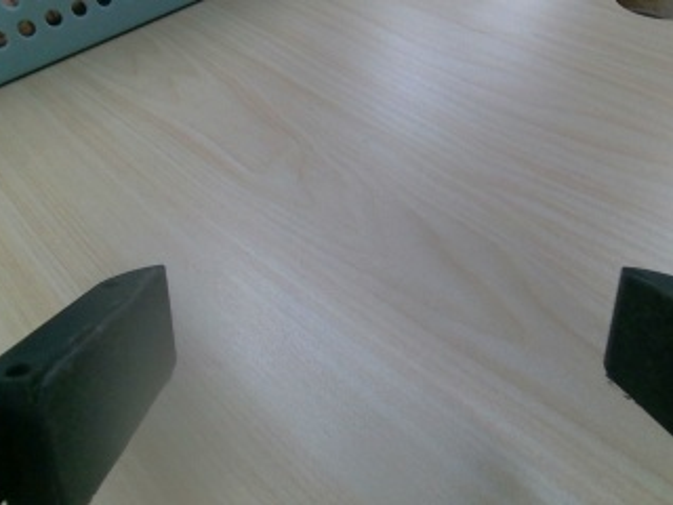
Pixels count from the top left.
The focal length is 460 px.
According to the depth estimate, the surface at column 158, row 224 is 191 millimeters from the camera.
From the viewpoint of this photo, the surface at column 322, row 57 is 262 millimeters away.
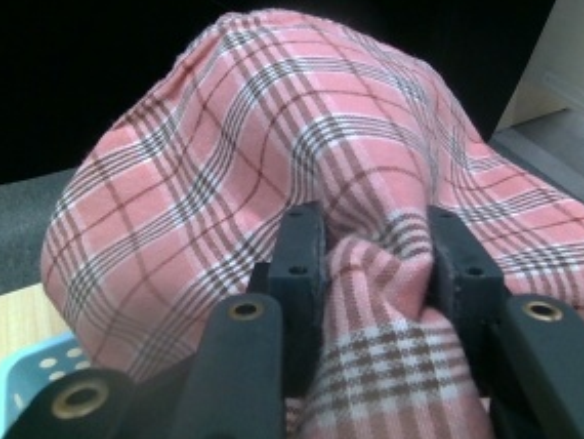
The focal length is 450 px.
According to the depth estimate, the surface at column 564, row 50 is 1433 millimeters from the camera.
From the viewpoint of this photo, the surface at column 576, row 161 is 1650 millimeters away.
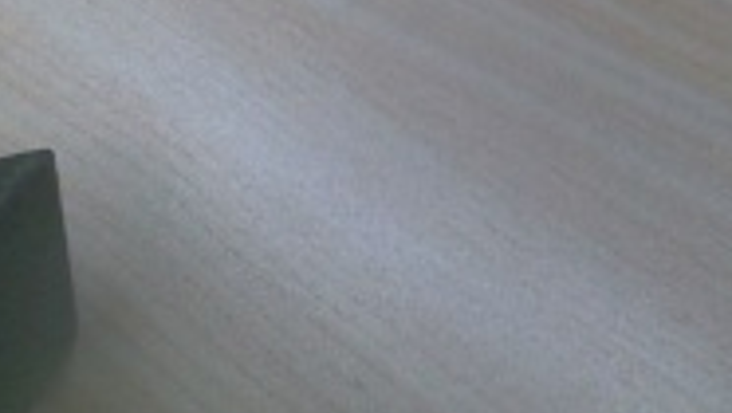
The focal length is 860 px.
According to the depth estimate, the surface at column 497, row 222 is 107 millimeters from the camera.
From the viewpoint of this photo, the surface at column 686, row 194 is 107 millimeters away.
